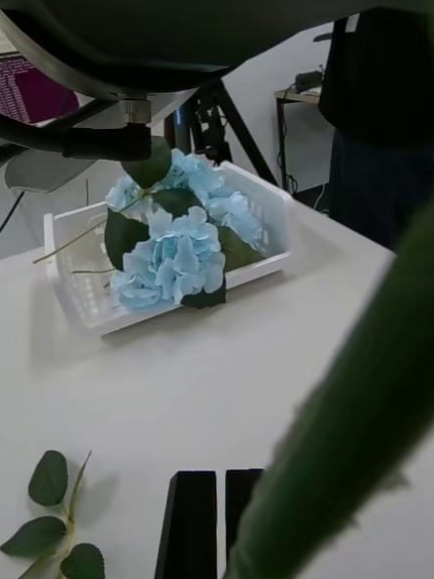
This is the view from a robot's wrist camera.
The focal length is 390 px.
Prompt: How far is the surface at [117, 174] from where the picture was taken? No need to be exact.
Response: about 2090mm

Prompt: Please report the distance between the lens and the surface at [19, 558]. No need to be exact.
Response: about 331mm

Prompt: Work out which of the surface at [55, 222] and the surface at [412, 558] is closer to the camera.
Response: the surface at [412, 558]

Prompt: How far is the surface at [55, 222] to the surface at [412, 558]? No need to be exact.
Response: about 661mm

Prompt: Tell me how far into the scene the surface at [246, 417] sits, measured from the camera. No need to be exact.
Response: about 415mm

